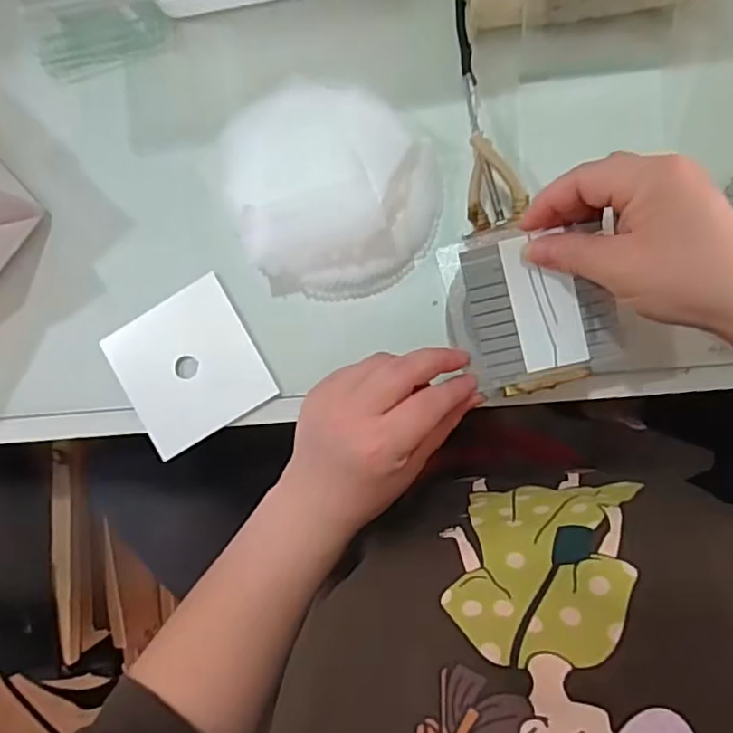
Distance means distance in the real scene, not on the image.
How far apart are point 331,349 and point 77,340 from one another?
7.35 inches

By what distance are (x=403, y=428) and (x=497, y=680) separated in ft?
0.424

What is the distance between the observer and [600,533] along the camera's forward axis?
0.962ft

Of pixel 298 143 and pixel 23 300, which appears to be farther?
pixel 23 300

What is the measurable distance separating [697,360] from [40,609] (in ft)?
2.135

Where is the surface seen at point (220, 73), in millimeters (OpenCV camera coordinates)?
(-106, -213, 450)

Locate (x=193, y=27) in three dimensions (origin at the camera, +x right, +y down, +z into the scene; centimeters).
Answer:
(-12.6, -24.7, 45.1)

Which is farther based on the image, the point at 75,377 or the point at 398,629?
the point at 75,377

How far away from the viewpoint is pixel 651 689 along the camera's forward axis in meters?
0.225

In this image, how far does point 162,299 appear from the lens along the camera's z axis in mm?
441

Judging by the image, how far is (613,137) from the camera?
403 mm

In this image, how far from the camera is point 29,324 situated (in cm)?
45.7

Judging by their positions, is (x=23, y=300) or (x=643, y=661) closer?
(x=643, y=661)

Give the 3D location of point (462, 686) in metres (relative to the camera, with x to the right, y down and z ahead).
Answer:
(0.038, 0.127, 0.245)

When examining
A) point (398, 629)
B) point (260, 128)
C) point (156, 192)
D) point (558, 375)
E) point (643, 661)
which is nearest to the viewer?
point (643, 661)

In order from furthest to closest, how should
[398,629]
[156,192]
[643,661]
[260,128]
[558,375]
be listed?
[156,192], [260,128], [558,375], [398,629], [643,661]

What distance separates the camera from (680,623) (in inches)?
9.51

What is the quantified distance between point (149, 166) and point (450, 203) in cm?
21.9

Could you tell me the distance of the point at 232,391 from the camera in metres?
0.430

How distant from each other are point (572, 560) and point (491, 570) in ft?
0.120

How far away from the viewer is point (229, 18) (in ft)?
1.476

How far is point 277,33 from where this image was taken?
44.9cm

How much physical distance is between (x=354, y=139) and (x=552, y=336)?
0.171 m
